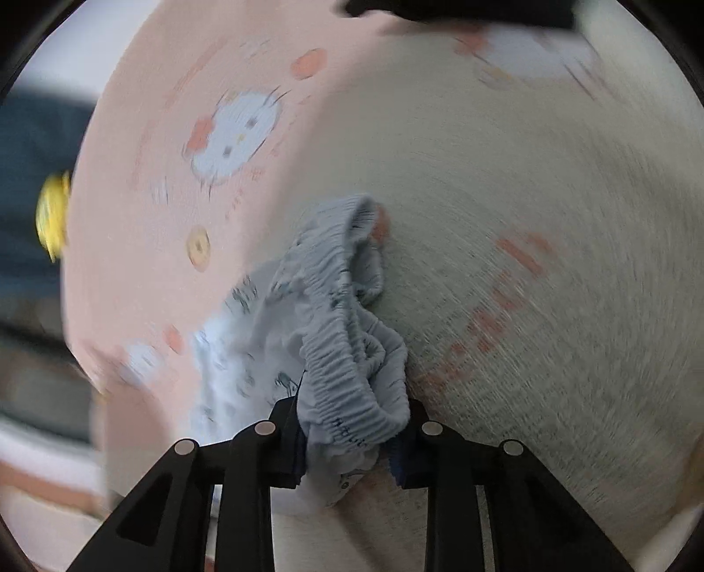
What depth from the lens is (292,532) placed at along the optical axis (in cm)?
13.5

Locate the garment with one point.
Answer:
[238,352]
